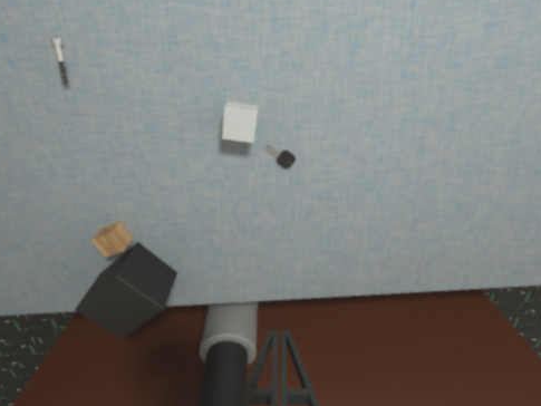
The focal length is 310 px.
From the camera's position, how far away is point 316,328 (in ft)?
2.038

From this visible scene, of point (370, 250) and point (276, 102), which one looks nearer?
point (276, 102)

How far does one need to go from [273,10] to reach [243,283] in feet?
1.118

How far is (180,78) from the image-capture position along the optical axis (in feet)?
1.041

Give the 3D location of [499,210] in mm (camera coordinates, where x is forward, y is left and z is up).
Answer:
(397, -299, -9)

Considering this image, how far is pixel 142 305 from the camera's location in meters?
0.372

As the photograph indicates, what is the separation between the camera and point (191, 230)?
1.324 ft

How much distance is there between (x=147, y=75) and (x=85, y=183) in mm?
154

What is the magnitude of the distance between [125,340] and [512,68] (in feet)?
2.460

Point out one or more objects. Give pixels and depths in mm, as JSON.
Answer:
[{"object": "block", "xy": [239, 122], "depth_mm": 307}, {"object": "bolt", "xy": [60, 58], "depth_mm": 301}, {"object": "cube", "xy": [112, 239], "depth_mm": 374}, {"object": "box", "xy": [128, 291], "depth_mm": 362}, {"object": "key", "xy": [282, 157], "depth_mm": 355}]

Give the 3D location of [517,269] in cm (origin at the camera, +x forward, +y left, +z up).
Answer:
(44.4, -36.1, -9.7)

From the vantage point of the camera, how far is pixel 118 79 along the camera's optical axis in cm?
31.7

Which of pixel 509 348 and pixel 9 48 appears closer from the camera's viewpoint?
pixel 9 48

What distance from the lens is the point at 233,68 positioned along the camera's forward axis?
1.028ft

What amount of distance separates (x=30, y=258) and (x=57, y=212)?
3.59 inches

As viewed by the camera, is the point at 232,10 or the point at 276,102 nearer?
the point at 232,10

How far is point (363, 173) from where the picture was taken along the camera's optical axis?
36.9 centimetres

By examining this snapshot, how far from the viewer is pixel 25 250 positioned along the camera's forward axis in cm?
41.4
